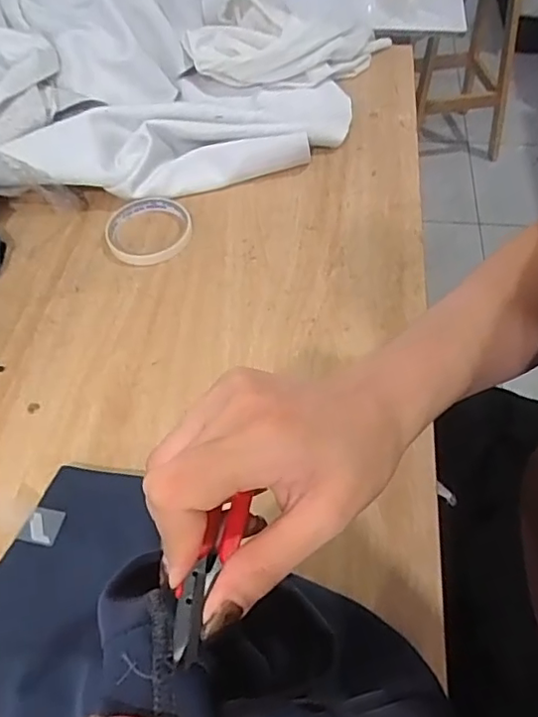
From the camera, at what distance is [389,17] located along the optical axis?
0.83 m

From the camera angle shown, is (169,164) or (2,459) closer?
(2,459)

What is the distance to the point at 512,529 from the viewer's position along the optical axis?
392 millimetres

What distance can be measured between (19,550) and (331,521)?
29.5 cm

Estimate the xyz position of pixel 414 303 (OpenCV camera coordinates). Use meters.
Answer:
(0.137, -0.052, 0.550)

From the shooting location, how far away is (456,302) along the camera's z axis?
1.109 ft

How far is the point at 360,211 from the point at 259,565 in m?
0.49

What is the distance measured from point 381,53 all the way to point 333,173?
0.814 ft

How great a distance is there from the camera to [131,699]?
18.9cm

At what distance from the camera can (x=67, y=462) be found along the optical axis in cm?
47.8

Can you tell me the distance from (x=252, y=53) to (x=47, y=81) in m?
0.24

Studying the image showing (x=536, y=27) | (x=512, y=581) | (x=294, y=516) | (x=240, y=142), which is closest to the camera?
(x=294, y=516)

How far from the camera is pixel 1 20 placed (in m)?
0.71

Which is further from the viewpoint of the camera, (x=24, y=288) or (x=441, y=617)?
(x=24, y=288)

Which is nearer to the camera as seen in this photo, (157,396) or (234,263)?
(157,396)

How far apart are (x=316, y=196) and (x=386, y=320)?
0.597 feet

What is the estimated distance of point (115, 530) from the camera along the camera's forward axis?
42.6cm

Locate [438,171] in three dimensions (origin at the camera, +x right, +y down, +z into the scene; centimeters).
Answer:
(53.2, -59.0, 181.7)

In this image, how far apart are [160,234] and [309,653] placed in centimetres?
43.4

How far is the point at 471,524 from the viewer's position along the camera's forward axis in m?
0.44

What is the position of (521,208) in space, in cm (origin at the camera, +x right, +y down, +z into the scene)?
(81.9, -48.6, 187.2)

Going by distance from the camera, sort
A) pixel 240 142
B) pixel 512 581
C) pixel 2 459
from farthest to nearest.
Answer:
pixel 240 142 → pixel 2 459 → pixel 512 581

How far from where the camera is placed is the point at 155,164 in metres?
0.64
